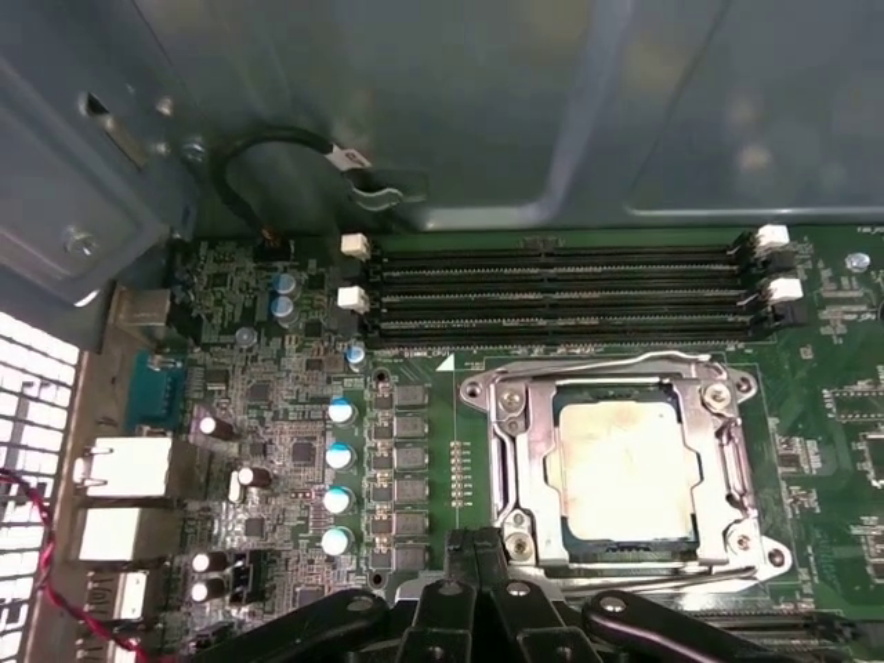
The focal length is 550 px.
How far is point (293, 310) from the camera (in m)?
0.197
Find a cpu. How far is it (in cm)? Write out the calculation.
Pixel: (619, 468)
Edge pixels: (546, 470), (698, 470)
Size in pixels = 698 - 546 = 152 px
Actual size ≈ 4.9 cm
Depth = focal length * actual size / size in pixels = 550 * 4.9 / 152 = 17.7 cm
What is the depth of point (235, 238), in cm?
21.2
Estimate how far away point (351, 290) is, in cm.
18.5
